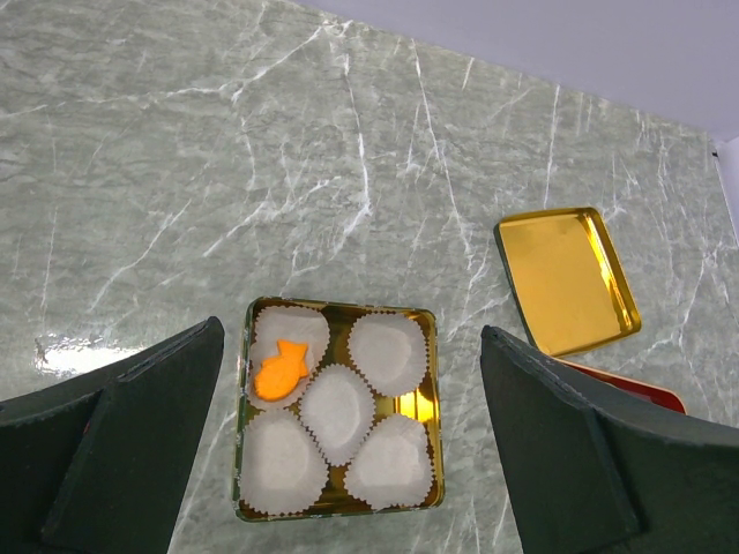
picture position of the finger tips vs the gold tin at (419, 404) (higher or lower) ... higher
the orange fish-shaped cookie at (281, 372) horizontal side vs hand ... left
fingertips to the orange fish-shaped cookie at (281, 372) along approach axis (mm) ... 103
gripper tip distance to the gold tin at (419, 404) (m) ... 0.29
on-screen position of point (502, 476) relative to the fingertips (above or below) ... below
